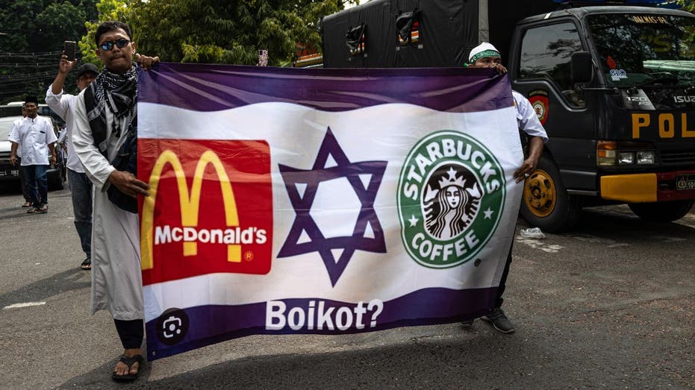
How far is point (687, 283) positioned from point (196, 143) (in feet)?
13.2

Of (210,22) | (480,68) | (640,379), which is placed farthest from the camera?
(210,22)

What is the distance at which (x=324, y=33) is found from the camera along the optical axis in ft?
40.3

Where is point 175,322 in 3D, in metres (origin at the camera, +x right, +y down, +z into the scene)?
(-0.89, 0.66, 3.46)

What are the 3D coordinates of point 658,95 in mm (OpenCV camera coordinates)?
(3116, -996, 6707)

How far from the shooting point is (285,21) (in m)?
20.6

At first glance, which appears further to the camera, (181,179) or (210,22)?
(210,22)

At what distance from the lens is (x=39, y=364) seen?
390 centimetres

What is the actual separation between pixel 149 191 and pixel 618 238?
17.6ft

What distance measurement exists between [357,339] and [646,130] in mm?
4154

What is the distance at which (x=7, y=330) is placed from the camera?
460cm

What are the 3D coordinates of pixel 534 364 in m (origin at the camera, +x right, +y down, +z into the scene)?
(1.03, 0.93, 3.68)

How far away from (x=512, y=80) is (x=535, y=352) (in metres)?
4.58

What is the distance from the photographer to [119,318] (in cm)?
366

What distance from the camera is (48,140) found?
11.0 meters

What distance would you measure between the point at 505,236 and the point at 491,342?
64 cm

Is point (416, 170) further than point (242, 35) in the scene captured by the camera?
No

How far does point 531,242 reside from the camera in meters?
6.98

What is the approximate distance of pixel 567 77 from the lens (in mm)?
7105

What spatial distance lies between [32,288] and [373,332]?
3.30 m

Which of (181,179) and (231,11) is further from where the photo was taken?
(231,11)

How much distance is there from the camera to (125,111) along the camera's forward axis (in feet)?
12.1

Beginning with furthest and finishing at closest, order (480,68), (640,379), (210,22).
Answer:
(210,22) > (480,68) > (640,379)
